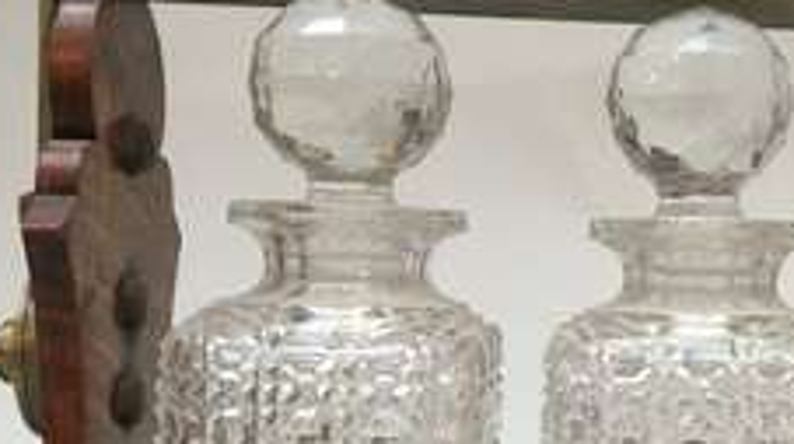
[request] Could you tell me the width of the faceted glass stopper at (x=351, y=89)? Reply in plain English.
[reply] The real-world width of the faceted glass stopper at (x=351, y=89) is close to 52 mm.
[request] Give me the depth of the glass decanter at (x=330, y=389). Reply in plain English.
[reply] The glass decanter at (x=330, y=389) sits 770 mm from the camera.
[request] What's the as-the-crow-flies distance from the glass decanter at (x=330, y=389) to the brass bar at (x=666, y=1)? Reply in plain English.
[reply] Measured point to point, the glass decanter at (x=330, y=389) and the brass bar at (x=666, y=1) are 136 mm apart.
